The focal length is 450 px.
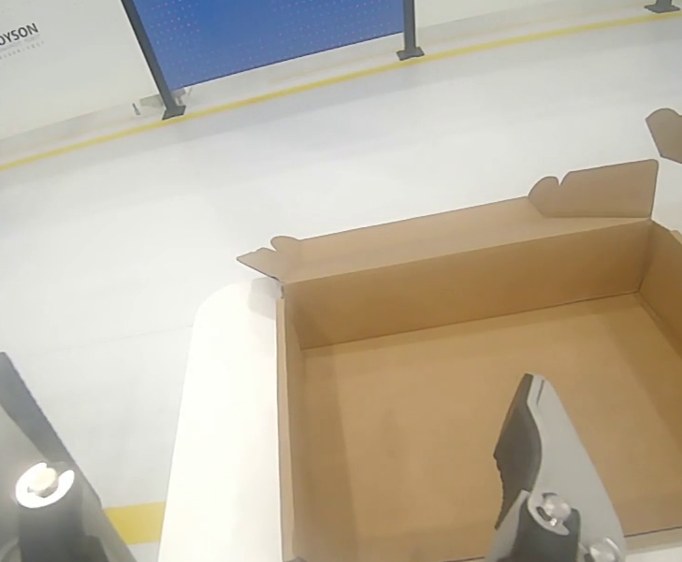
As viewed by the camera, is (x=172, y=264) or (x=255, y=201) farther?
(x=255, y=201)

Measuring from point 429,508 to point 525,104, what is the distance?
2383 millimetres

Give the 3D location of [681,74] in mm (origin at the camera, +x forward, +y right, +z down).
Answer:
(2316, 1610, -975)

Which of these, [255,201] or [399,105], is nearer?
[255,201]

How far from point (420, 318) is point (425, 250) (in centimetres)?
6.6

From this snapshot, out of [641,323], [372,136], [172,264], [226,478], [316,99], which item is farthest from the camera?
[316,99]

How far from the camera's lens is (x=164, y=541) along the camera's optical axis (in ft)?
0.960

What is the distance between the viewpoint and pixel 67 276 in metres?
1.865

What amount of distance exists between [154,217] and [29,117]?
1.603m

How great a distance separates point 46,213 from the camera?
2320 mm

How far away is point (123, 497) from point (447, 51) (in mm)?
2953

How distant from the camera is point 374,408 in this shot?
1.170ft

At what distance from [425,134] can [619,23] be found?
1620 millimetres

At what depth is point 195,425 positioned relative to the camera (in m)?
0.370

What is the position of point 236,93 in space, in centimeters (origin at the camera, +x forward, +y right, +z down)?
(306.6, -68.5, -120.7)

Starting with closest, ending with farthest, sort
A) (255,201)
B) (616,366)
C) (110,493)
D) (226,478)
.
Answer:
(226,478)
(616,366)
(110,493)
(255,201)

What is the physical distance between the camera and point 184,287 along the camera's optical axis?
1.694 m

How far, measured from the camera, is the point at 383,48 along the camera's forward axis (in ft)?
9.847

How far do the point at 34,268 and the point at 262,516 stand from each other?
7.069 ft

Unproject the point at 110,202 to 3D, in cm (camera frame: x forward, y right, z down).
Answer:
(228.8, -118.3, -41.1)

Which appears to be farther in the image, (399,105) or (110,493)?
(399,105)

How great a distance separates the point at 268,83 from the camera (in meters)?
3.075

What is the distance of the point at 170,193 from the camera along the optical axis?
2244mm
